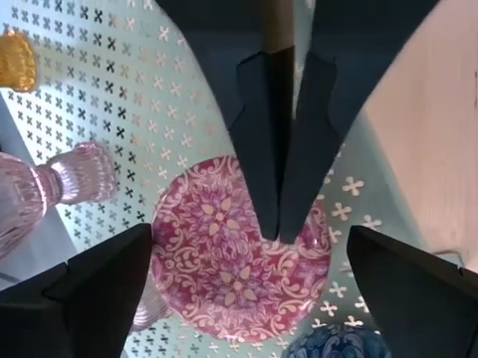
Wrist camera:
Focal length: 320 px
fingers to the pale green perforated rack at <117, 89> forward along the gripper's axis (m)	0.097
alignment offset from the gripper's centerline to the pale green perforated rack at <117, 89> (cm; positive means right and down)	(-7.0, -4.2)
